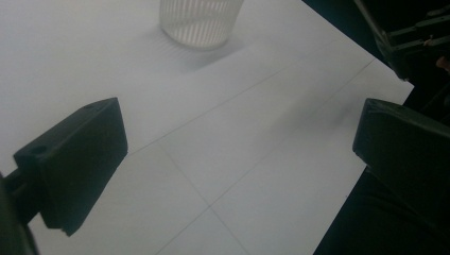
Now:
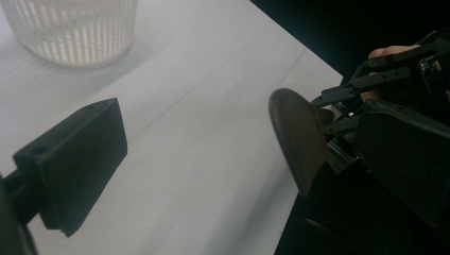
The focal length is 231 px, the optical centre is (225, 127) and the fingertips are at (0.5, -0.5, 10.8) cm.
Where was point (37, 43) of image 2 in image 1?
[172, 30]
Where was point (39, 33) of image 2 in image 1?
[175, 24]
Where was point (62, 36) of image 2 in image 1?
[188, 27]
